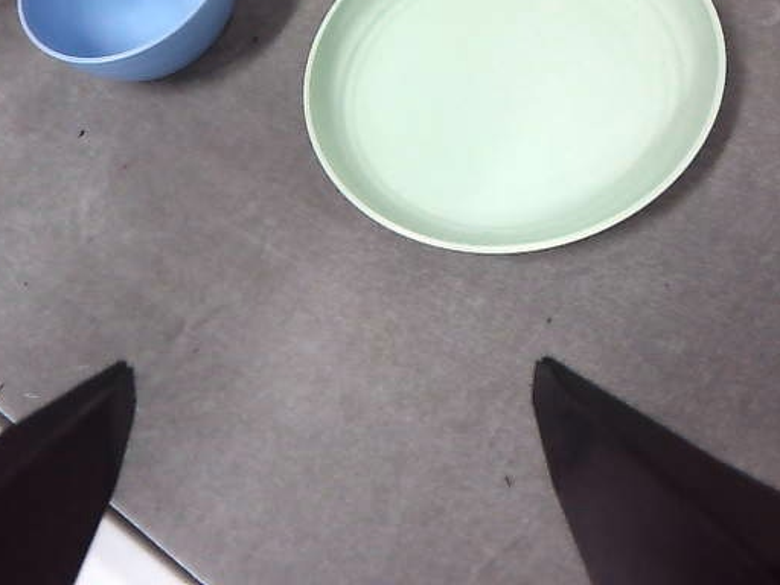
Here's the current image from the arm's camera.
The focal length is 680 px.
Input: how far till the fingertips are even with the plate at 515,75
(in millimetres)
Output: Around 254 millimetres to go.
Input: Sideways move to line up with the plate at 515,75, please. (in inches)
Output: Roughly 3.7 inches to the right for the plate at 515,75.
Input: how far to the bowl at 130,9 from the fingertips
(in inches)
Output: Distance is 15.3 inches.
